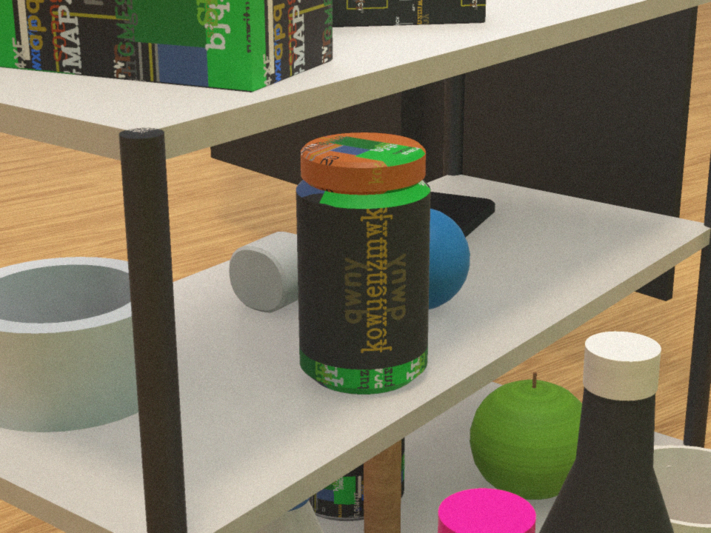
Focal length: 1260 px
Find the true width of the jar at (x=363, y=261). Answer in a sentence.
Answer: That'd be about 61 millimetres.
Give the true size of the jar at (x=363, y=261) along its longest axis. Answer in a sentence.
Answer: My estimate is 124 millimetres.
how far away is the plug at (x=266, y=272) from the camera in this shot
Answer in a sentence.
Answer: That's 685 millimetres.
